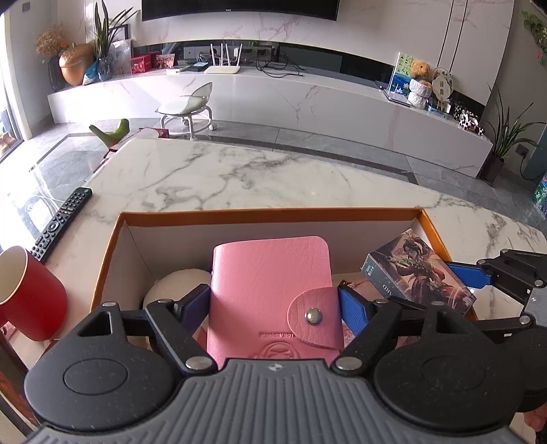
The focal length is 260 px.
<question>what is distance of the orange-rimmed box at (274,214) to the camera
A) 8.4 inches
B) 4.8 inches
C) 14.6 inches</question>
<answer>A) 8.4 inches</answer>
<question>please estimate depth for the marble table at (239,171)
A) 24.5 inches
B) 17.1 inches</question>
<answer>B) 17.1 inches</answer>
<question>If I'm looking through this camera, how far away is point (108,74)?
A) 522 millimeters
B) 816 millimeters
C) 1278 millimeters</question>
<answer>C) 1278 millimeters</answer>
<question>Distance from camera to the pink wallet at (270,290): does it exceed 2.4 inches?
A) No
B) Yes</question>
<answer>B) Yes</answer>
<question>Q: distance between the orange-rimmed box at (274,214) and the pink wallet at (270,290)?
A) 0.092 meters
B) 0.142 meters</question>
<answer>A) 0.092 meters</answer>
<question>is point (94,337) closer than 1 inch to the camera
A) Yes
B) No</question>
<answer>B) No</answer>
